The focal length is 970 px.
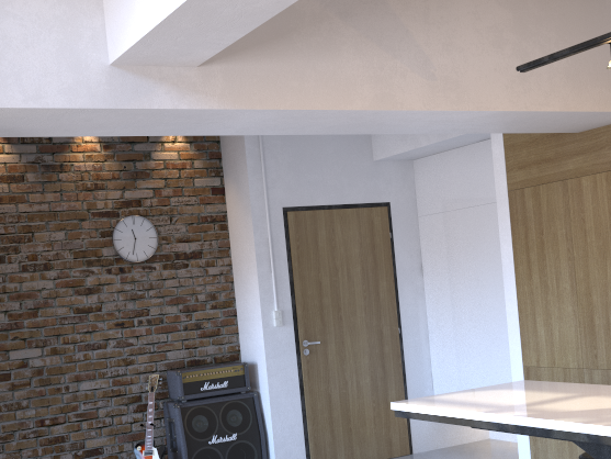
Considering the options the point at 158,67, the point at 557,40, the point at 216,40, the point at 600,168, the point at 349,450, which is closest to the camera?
the point at 216,40

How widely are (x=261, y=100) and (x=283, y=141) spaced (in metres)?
3.59

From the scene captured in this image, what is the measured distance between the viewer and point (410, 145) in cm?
766

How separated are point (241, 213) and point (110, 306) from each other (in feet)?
4.12

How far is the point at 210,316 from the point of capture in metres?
7.83

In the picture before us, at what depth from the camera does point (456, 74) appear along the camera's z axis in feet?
15.4

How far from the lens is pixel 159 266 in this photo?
7.67 meters

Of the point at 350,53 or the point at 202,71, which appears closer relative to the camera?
the point at 202,71

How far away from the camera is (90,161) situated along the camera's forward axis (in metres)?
7.50

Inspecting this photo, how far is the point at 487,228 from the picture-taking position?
7.48m

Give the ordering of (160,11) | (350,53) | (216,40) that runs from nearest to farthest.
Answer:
1. (160,11)
2. (216,40)
3. (350,53)

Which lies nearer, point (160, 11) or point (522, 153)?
point (160, 11)

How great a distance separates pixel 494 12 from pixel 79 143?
375 centimetres

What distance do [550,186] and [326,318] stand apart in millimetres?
2394

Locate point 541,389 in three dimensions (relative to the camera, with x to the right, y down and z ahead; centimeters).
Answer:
(111, 75, 450)

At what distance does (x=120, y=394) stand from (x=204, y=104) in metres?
3.93

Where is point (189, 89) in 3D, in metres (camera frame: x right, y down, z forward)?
(-0.47, -0.56, 4.04)

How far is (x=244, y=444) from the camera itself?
746 cm

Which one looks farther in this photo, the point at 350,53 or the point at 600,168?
the point at 600,168

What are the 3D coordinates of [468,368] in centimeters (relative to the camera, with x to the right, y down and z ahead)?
(132, 112, 776)

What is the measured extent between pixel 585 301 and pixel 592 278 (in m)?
0.16

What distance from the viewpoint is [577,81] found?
5.04m

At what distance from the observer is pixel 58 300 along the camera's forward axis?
728 centimetres
